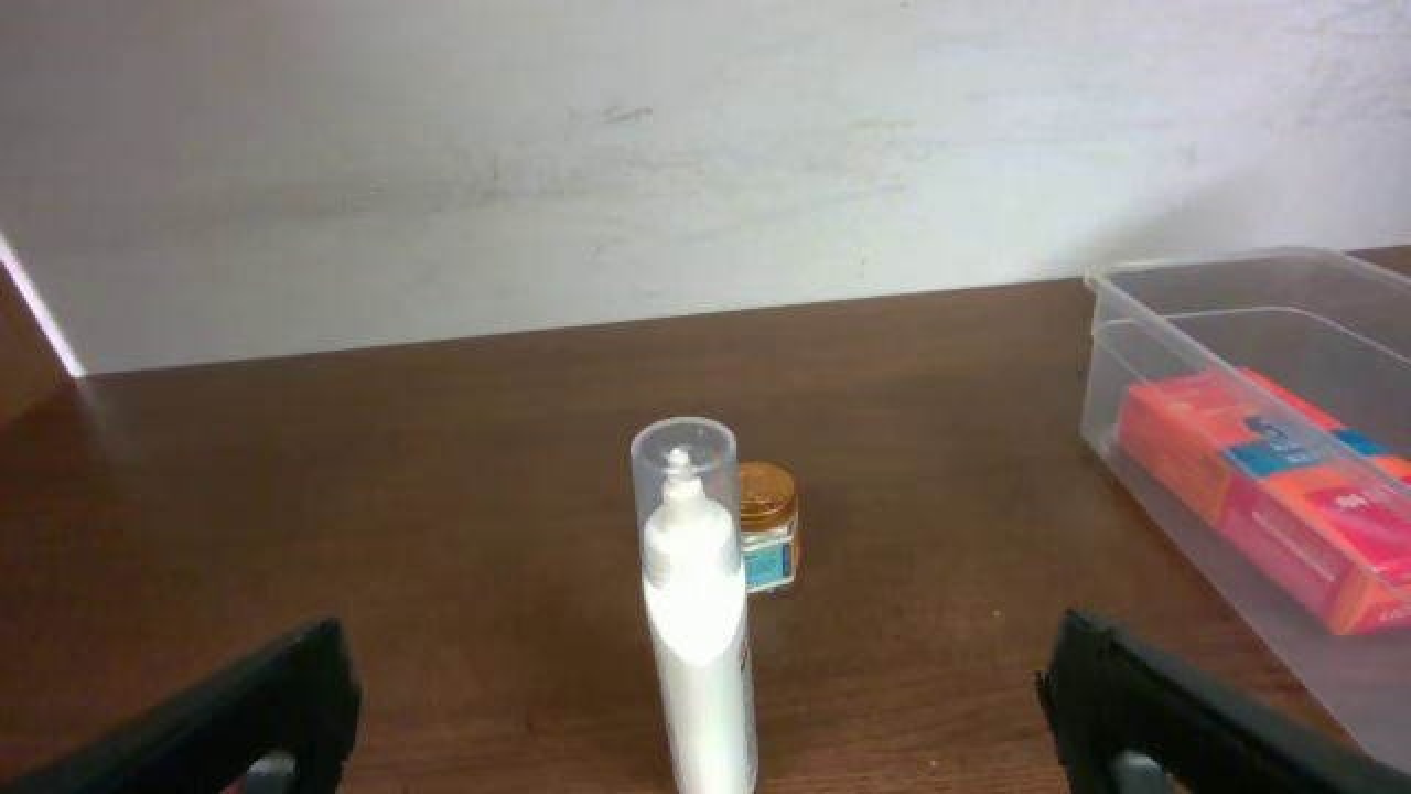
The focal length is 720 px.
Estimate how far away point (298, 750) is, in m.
0.082
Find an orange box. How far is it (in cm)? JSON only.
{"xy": [1319, 528], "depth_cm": 25.0}
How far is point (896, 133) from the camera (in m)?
0.567
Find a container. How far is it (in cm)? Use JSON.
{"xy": [1275, 327], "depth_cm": 39.9}
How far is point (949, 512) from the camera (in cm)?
37.5
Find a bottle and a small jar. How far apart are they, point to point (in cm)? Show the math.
Bottle: pixel (684, 448), depth ≈ 19.1 cm
Small jar: pixel (766, 484), depth ≈ 31.7 cm
Difference across the image ≈ 4.0 cm
Depth difference = 31.7 − 19.1 = 12.6 cm
Straight-line distance = √(difference across the image² + depth difference²) = √(4.0² + 12.6²) = 13.2 cm
